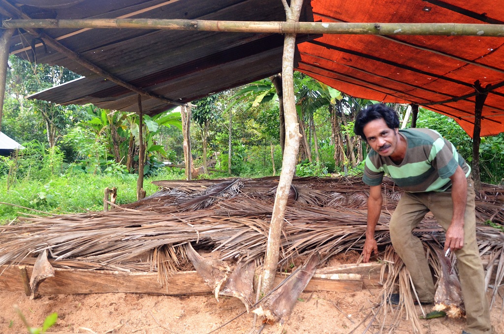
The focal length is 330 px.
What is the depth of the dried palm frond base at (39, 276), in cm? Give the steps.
Opposite edges: (46, 249), (33, 299)
Physical span ≈ 34.4 cm
Span in the image = √((46 - 33)² + (299 - 249)²) = 52 px
Depth = focal length · physical span / span in the image = 330 · 34.4 / 52 = 218.3 cm
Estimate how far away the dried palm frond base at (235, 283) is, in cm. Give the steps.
Opposite edges: (254, 261), (233, 296)
Physical span ≈ 26.4 cm
Span in the image = √((254 - 233)² + (296 - 261)²) = 41 px
Depth = focal length · physical span / span in the image = 330 · 26.4 / 41 = 212.5 cm
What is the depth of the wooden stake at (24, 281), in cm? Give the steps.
Opposite edges: (22, 265), (29, 296)
Physical span ≈ 22.7 cm
Span in the image = √((29 - 22)² + (296 - 265)²) = 32 px
Depth = focal length · physical span / span in the image = 330 · 22.7 / 32 = 234.1 cm
